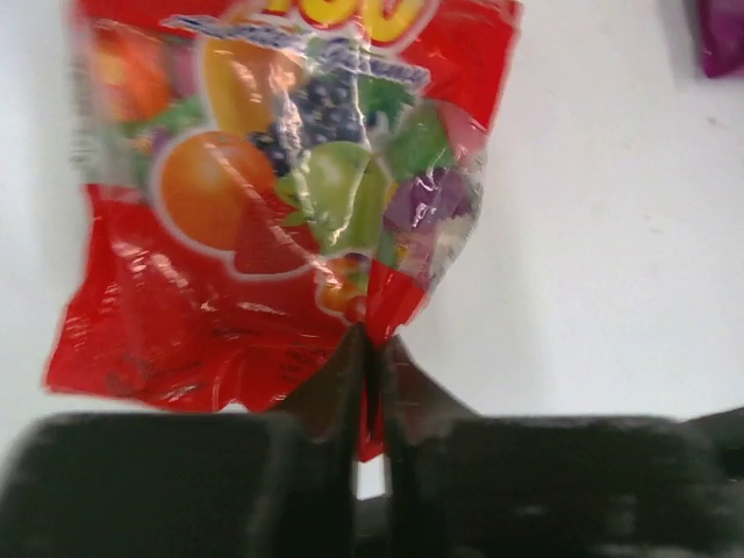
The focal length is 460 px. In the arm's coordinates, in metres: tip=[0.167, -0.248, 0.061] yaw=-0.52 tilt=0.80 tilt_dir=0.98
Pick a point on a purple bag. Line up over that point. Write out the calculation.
Purple bag: at (719, 18)
Where the gripper would land: (363, 312)
Offset right in the picture ≈ 0.145 m
Offset up in the picture ≈ 0.121 m
Picture right, in the arm's axes = (cos(yaw), sin(yaw)) = (cos(-0.52), sin(-0.52)) = (0.868, -0.497)
Picture up, in the arm's axes = (-sin(yaw), cos(yaw)) = (0.497, 0.868)
Move = offset right · picture right + offset up · picture up = 0.145 · (0.868, -0.497) + 0.121 · (0.497, 0.868) = (0.186, 0.033) m
Target = tip + move = (0.167, -0.248) + (0.186, 0.033) = (0.353, -0.215) m
Distance to move = √(0.186² + 0.033²) = 0.189 m
Lined up already (within 0.02 m)? 0.189 ≥ 0.02, so no
